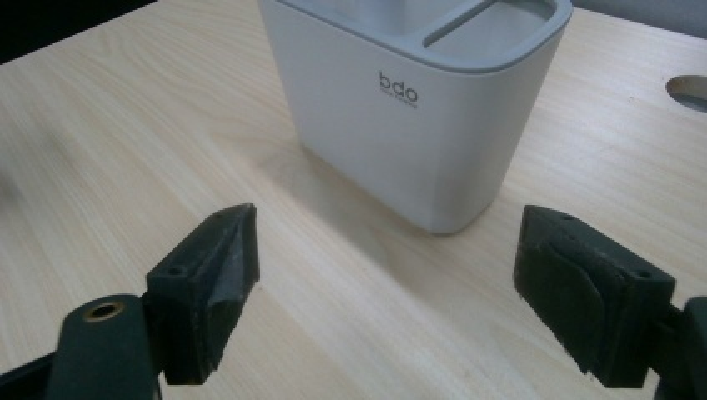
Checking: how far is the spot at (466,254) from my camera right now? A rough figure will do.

21 cm.

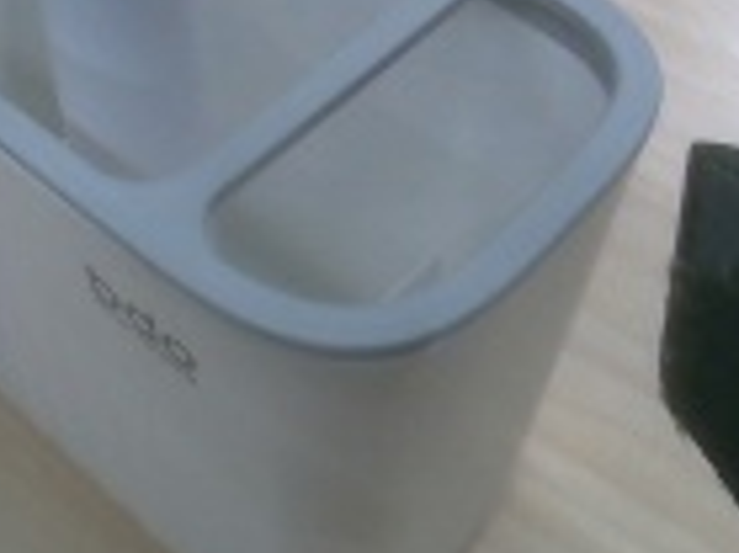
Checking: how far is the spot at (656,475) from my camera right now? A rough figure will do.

25 cm.

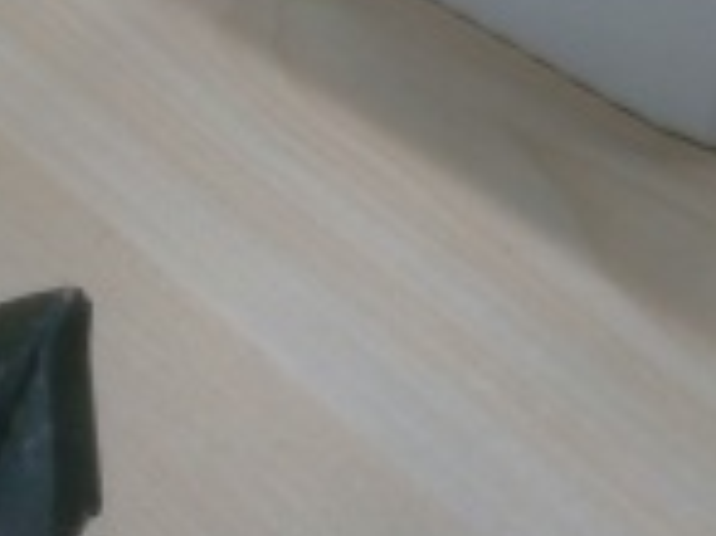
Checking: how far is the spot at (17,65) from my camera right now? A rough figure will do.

24 cm.

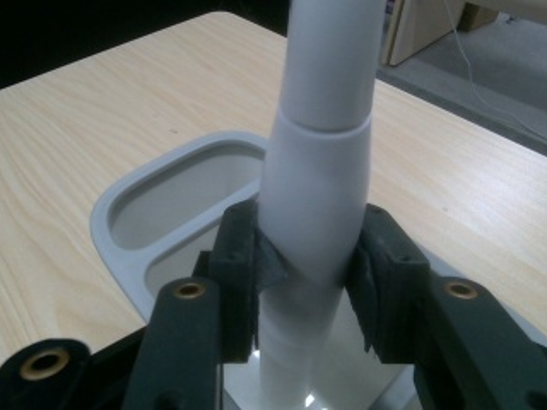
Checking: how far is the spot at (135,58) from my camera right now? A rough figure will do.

41 cm.

